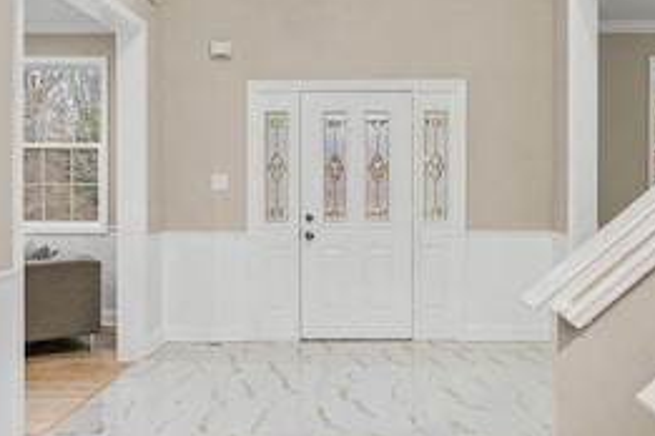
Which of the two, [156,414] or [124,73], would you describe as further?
[124,73]

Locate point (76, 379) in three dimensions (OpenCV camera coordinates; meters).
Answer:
(-1.50, 0.97, 5.10)

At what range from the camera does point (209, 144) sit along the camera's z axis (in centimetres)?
619

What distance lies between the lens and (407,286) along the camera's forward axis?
6.26 m

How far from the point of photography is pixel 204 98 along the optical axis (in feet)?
20.2

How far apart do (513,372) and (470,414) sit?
3.44 feet

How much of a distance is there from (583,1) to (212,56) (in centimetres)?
264

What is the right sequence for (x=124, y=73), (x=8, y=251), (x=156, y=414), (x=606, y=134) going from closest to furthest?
(x=8, y=251) → (x=156, y=414) → (x=124, y=73) → (x=606, y=134)

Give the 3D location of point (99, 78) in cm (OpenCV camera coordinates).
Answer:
(-194, -119, 717)

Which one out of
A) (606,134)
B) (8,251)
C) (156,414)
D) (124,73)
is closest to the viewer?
(8,251)

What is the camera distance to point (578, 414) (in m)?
2.42

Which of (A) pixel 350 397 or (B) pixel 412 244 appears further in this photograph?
(B) pixel 412 244

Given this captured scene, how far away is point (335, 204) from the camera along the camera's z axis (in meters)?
6.28

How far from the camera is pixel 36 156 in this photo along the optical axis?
7.27m

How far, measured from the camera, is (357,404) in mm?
4489

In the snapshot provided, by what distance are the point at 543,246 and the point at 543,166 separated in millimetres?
590

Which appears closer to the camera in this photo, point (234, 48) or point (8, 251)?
point (8, 251)

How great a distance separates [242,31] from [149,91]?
85 centimetres

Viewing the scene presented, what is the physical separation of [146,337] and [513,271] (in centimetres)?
266

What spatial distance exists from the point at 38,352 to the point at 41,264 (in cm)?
71

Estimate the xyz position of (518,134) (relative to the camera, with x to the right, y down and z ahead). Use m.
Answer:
(1.41, -0.62, 6.11)

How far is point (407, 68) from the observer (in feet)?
20.2

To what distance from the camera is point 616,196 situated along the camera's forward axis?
7119mm
